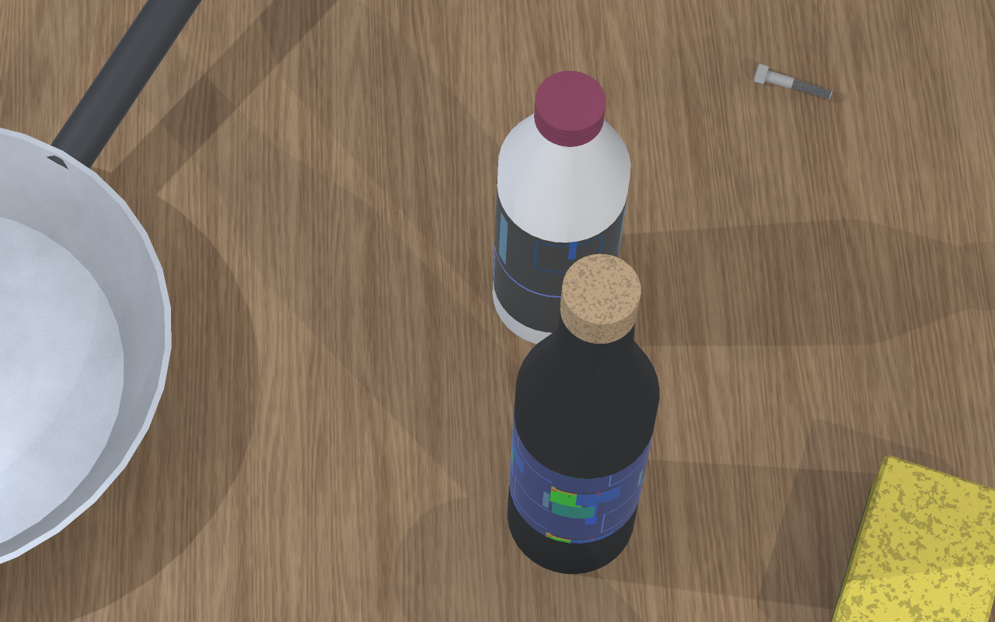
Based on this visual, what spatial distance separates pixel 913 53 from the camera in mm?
1207

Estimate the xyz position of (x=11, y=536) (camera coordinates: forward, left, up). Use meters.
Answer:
(1.072, 0.225, -0.104)

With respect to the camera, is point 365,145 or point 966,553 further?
point 365,145

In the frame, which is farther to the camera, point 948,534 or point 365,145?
point 365,145

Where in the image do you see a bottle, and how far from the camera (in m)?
[583,424], 0.938 m

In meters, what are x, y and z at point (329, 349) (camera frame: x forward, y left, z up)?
(1.123, 0.082, -0.019)

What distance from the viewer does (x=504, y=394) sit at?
1.114 meters

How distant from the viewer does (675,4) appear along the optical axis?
1217mm

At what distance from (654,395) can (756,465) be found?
0.527 feet

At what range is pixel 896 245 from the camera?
1.156 m

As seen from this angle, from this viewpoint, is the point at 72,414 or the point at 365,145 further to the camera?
the point at 365,145

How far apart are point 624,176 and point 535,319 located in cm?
11.0

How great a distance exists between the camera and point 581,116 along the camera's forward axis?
3.206 ft

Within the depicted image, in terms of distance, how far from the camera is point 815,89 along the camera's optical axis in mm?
1187

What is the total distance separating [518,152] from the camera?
1.011m

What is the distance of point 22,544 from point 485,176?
30.0 centimetres

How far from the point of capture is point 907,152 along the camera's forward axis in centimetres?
118.0

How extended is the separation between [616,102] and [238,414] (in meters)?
0.256
